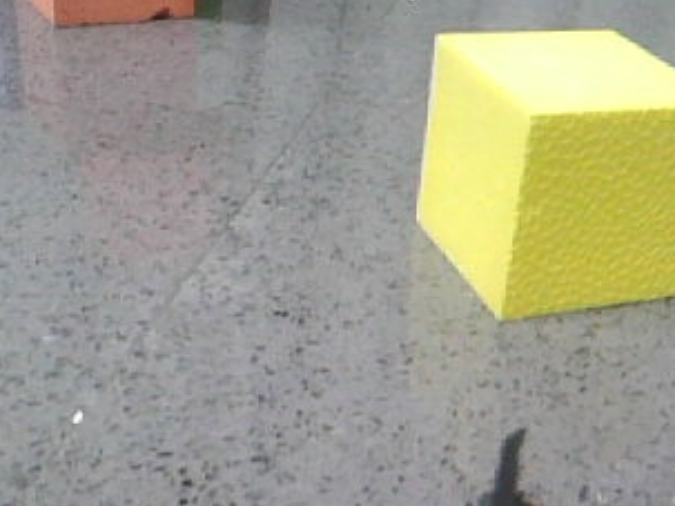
Am I right that the spot at pixel (393, 30) is closer to the camera than the spot at pixel (59, 172), or not?
Options: Yes | No
=> No
Am I right that the spot at pixel (59, 110) is closer to the camera than the spot at pixel (368, 67), or not?
Options: Yes | No
=> Yes
Am I right that the spot at pixel (121, 308) is closer to the camera than the spot at pixel (36, 170), or not?
Options: Yes | No
=> Yes
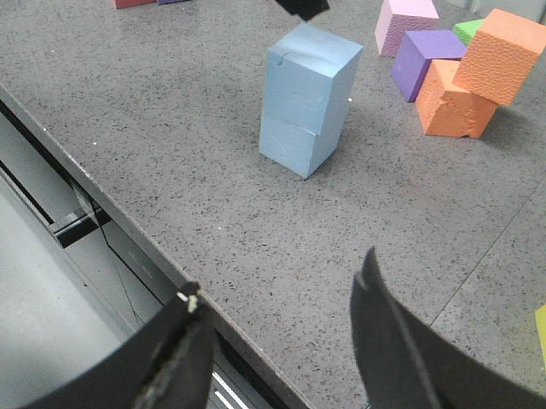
Am I right that the spot at pixel (162, 352) is closer to the camera than the spot at pixel (276, 312), or not?
Options: Yes | No
=> Yes
Am I right that the spot at pixel (339, 223) is closer to the camera than the spot at pixel (31, 61), or not?
Options: No | Yes
=> Yes
Am I right that the spot at pixel (292, 396) is closer to the camera than the spot at pixel (199, 227), or not?
Options: Yes | No
=> Yes
